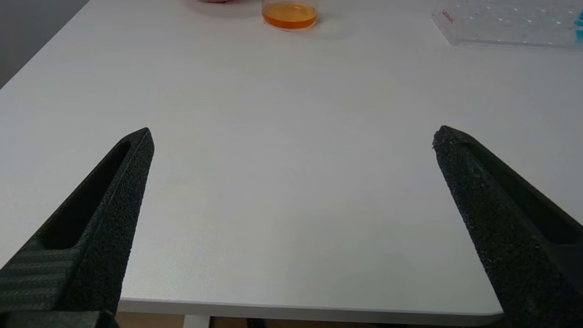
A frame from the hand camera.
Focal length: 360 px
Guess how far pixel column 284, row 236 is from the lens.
24.4 centimeters
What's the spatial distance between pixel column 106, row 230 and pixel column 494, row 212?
9.5 centimeters
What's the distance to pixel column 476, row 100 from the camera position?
37.7 centimeters
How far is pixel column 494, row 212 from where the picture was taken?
9.2 centimeters
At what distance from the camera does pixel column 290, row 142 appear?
30.8 centimeters
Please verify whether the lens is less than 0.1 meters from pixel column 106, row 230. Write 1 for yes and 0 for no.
1
